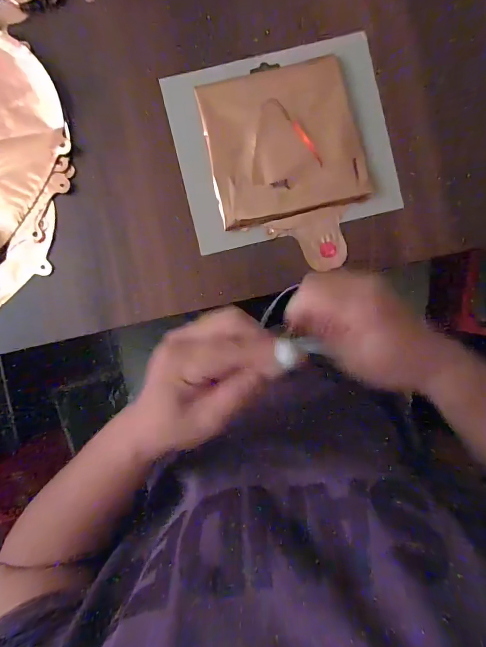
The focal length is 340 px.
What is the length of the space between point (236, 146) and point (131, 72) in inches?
4.66

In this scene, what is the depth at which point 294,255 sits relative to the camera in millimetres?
316

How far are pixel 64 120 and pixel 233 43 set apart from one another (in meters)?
0.174

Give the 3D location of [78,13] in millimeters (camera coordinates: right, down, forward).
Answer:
(-145, -275, 305)

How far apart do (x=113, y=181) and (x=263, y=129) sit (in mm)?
144

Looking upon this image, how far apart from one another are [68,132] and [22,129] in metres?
0.041

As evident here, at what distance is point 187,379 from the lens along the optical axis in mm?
203

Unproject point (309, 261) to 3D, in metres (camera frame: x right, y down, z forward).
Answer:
(0.062, -0.057, 0.315)

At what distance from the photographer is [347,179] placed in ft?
1.005

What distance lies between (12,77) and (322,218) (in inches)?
12.01

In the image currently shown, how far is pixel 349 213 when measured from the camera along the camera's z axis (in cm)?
31.3

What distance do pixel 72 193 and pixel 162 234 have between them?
9.0cm

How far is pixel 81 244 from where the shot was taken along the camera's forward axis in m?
0.320

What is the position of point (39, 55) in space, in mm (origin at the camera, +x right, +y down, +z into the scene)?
(-179, -236, 303)

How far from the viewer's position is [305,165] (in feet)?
1.003

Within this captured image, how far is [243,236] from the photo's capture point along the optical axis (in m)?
0.317

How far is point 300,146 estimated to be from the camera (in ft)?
0.998

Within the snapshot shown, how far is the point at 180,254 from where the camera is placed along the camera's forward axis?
1.042ft
